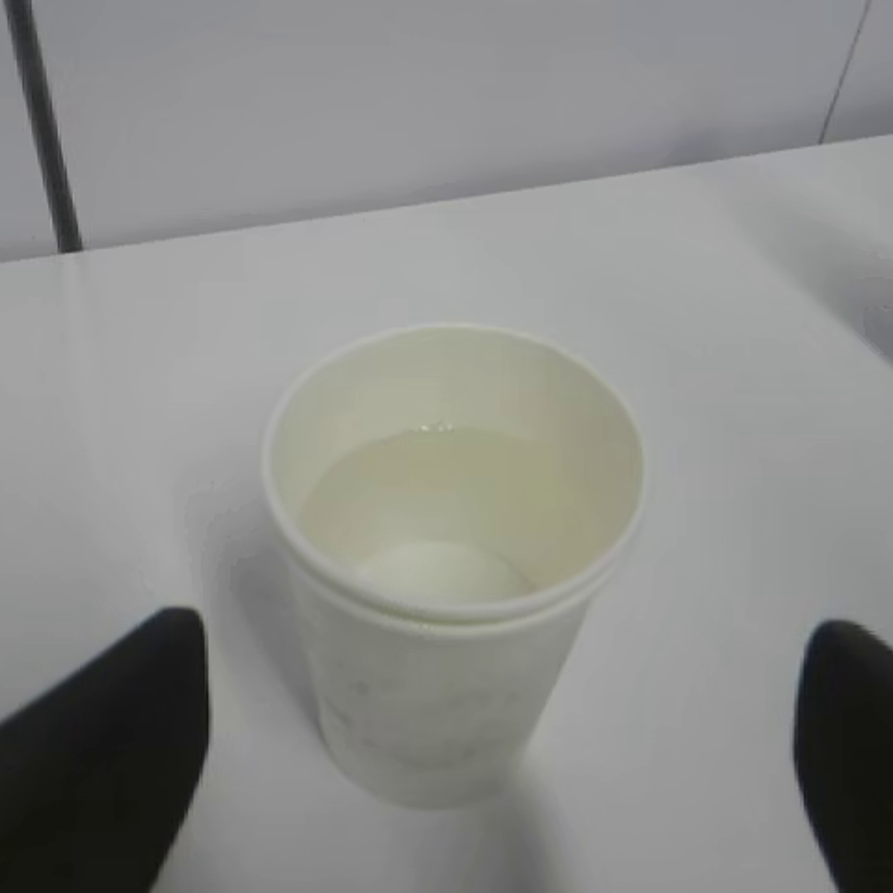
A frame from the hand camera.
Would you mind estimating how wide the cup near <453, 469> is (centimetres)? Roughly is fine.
It measures about 6 cm.
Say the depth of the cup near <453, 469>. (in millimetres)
Close to 213 mm.
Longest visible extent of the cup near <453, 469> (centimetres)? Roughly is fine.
It's 9 cm long.
